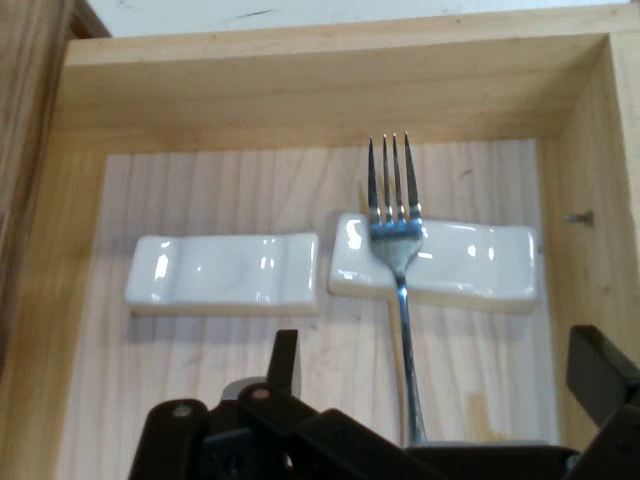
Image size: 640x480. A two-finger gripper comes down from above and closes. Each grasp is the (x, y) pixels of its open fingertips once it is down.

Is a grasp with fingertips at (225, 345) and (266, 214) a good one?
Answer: Yes

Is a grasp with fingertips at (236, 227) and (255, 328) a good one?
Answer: Yes

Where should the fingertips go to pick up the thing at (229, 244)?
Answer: [[223, 335], [231, 223]]

